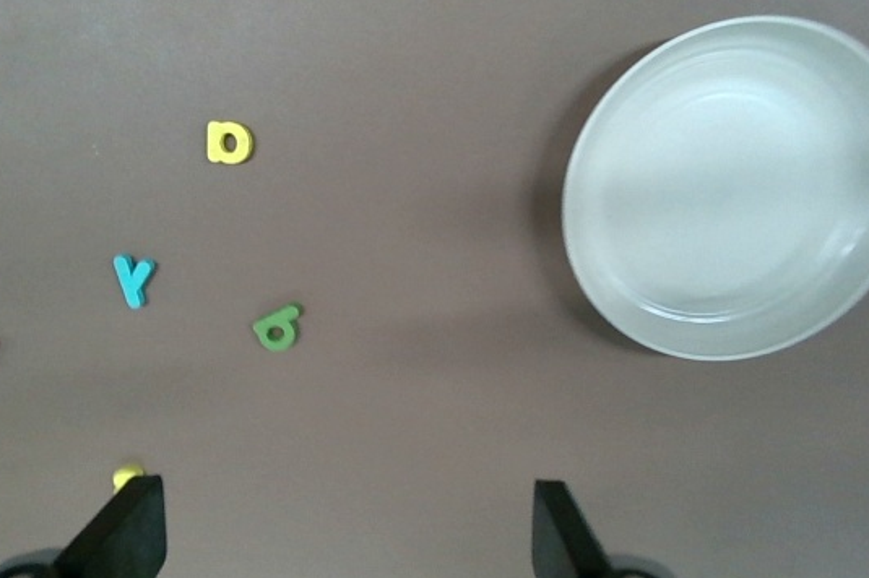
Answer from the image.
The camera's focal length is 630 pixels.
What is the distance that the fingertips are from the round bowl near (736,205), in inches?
12.5 inches
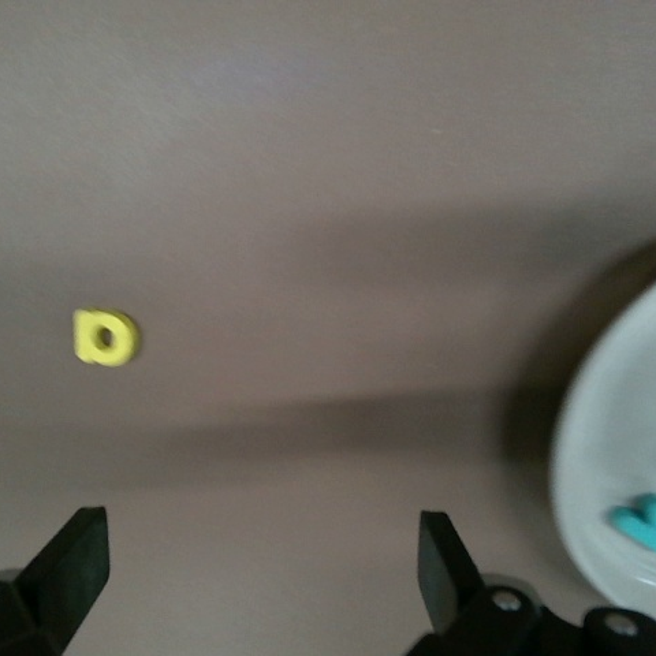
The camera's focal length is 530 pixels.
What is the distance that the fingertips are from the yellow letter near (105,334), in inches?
5.0 inches
